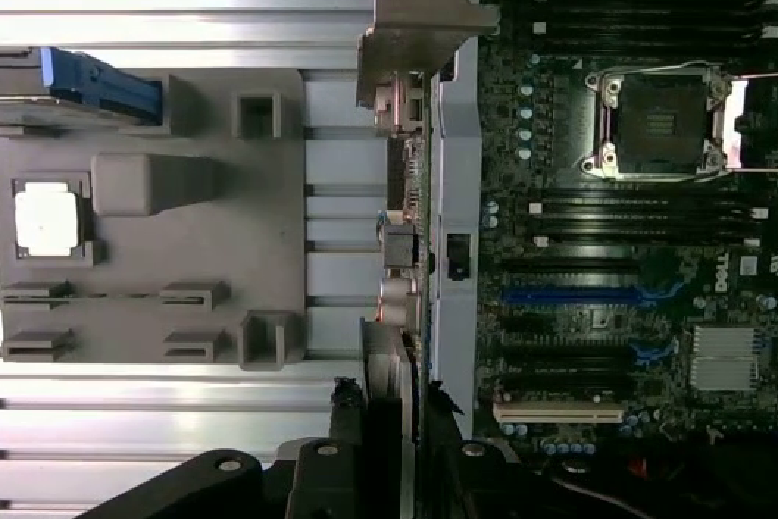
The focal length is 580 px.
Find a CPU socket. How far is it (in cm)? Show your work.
Pixel: (661, 115)
Edge pixels: (597, 123), (722, 123)
Apparent size = 722 - 597 = 125 px
Physical size: about 8.1 cm
Depth = focal length * physical size / apparent size = 580 * 8.1 / 125 = 37.6 cm
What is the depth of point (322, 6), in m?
0.394
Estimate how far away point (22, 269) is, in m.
0.404
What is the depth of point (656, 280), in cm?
39.2
